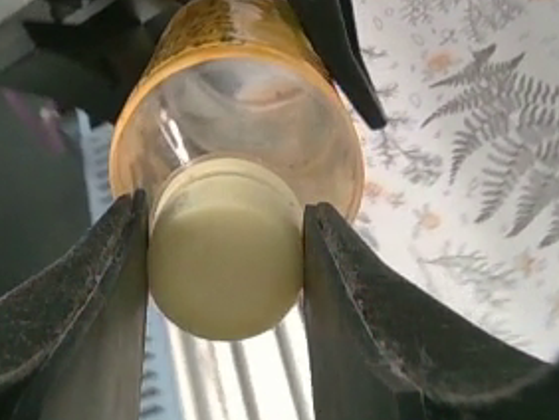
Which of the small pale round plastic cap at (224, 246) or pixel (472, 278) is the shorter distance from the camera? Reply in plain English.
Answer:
the small pale round plastic cap at (224, 246)
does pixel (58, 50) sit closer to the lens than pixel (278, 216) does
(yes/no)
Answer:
No.
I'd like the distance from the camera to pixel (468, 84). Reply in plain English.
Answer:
The camera is 49.7 centimetres from pixel (468, 84).
